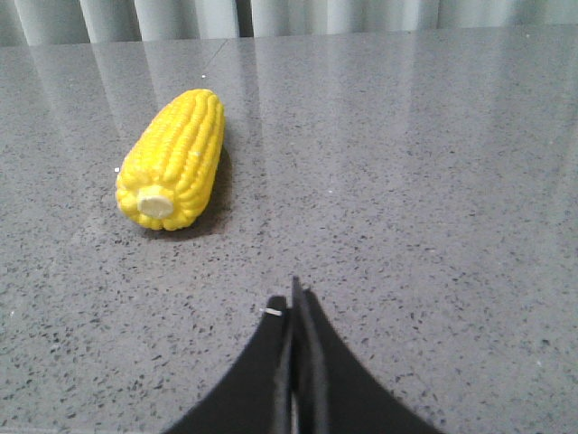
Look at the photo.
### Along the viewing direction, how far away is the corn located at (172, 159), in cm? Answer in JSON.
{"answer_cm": 23.6}

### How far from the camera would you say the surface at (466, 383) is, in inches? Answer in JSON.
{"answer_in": 6.5}

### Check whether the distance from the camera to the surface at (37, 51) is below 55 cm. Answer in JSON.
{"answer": false}

